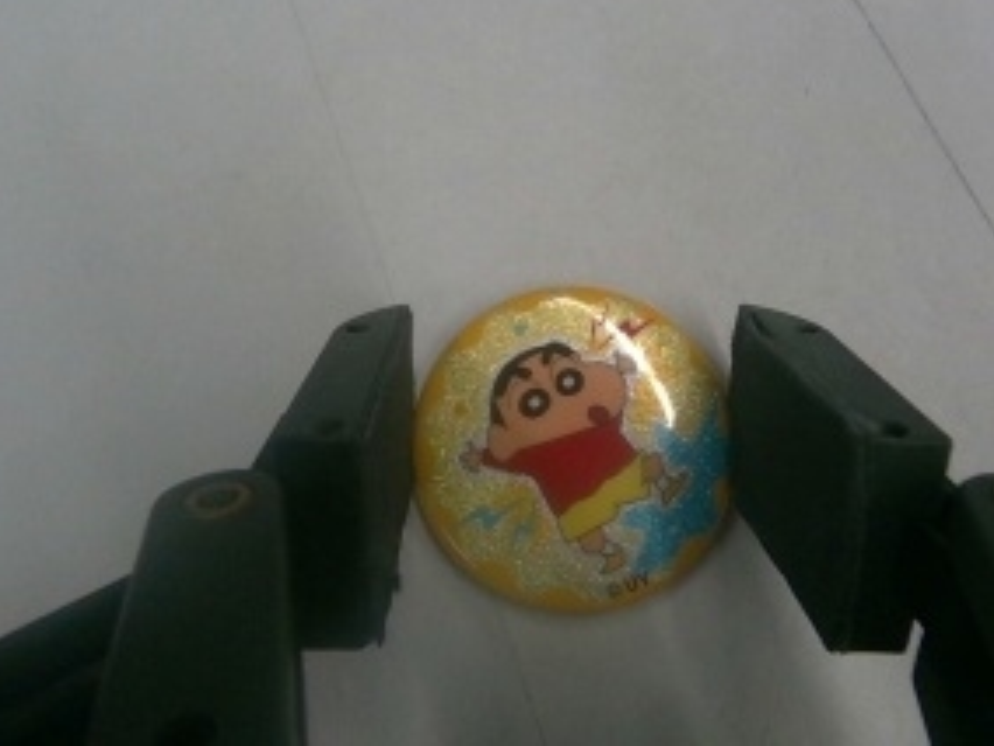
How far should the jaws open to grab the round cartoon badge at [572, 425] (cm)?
Around 3.6cm
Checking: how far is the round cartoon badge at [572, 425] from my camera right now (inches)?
Around 3.5in
